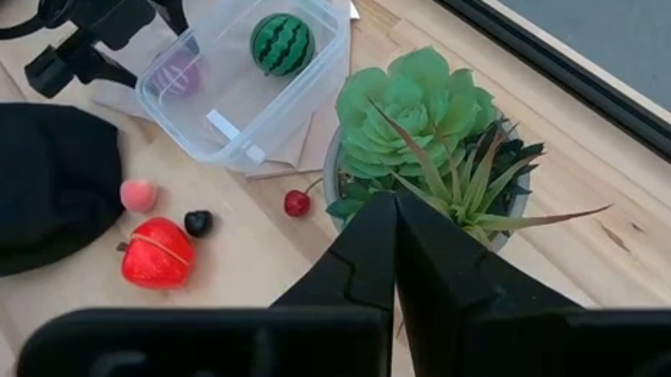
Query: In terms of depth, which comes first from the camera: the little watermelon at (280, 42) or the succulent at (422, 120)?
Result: the succulent
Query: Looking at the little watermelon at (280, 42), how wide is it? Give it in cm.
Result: about 6.0 cm
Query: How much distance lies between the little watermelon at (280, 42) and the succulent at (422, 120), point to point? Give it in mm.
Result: about 202 mm
